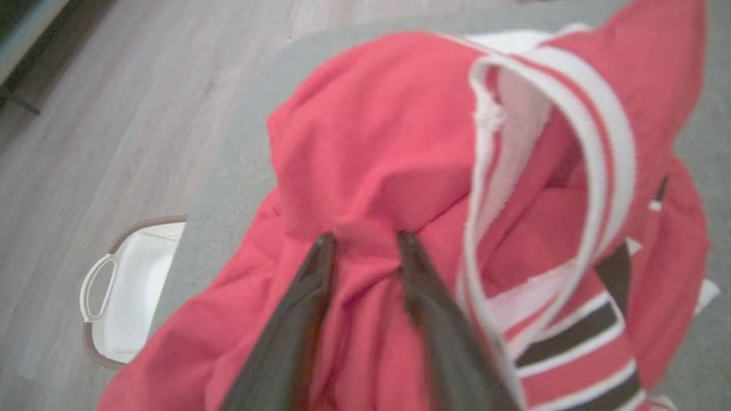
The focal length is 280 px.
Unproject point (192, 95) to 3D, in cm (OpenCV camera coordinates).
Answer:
(-55.1, -39.7, 86.8)

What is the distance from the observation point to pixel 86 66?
1.11 m

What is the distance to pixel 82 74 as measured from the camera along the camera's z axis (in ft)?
3.60

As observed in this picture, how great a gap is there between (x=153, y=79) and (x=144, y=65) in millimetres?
123

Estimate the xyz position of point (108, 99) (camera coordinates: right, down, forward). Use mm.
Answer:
(-945, -444, 975)

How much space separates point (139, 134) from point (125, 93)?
26.4cm

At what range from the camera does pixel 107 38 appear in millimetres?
1159

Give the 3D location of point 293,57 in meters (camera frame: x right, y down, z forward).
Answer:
(-0.067, -0.149, 0.251)

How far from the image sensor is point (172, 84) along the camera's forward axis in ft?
3.00

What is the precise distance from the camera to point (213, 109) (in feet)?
2.69

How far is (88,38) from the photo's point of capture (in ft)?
3.98

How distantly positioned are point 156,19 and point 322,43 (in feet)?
4.55

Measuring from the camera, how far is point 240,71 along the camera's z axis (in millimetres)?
860

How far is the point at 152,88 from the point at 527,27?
1.18m

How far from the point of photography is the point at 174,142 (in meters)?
0.80

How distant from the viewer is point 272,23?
3.016 ft
